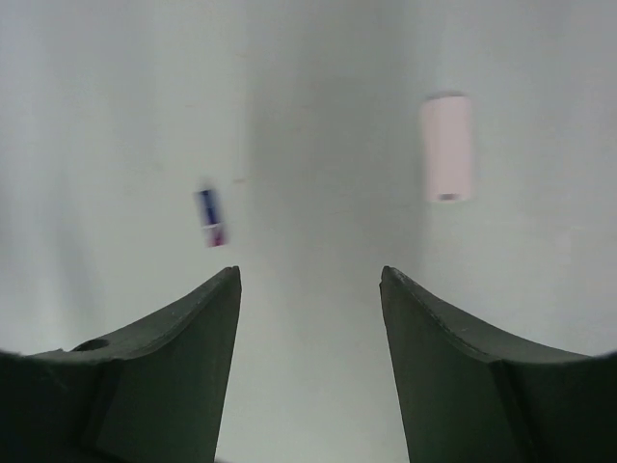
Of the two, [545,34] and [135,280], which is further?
[135,280]

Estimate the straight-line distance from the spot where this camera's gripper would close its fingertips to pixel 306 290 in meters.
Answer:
0.125

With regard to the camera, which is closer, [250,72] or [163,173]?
[250,72]

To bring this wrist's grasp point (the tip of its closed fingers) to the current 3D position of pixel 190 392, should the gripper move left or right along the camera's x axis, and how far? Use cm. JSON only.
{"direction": "left", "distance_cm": 2.8}

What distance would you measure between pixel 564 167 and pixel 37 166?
42.3 centimetres

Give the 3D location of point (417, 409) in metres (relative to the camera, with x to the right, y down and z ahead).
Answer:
(0.028, 0.047, 0.100)

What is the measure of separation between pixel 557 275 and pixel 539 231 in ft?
0.089

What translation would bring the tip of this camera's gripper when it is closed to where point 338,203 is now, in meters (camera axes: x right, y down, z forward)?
(0.019, -0.037, 0.103)

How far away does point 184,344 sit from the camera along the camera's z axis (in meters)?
0.086

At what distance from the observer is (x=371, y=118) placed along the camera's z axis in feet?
0.772

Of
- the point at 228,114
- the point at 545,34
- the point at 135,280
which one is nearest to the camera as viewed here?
the point at 545,34

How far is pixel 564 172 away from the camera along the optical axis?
0.204 m

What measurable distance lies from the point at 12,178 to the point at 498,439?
0.453m

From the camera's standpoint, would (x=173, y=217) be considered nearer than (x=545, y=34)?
No

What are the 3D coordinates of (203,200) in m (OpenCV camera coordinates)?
(-0.083, -0.026, 0.288)

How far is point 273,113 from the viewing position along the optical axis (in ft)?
0.846

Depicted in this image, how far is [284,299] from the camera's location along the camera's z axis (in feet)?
0.918

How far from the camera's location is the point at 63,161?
0.337 meters

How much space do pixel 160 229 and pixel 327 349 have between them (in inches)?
6.54

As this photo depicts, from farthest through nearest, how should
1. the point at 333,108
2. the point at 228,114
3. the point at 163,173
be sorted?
the point at 163,173 → the point at 228,114 → the point at 333,108

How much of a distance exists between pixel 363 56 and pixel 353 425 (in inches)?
10.08

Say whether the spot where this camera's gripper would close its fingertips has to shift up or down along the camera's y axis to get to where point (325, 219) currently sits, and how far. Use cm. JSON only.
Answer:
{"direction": "up", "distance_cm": 2.7}

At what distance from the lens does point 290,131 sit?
0.839 feet

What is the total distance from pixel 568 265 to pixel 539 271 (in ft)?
0.049

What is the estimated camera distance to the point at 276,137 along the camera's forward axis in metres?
0.260

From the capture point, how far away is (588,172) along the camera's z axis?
0.657 ft

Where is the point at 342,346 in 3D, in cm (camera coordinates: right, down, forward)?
(2.1, 8.1, 27.0)
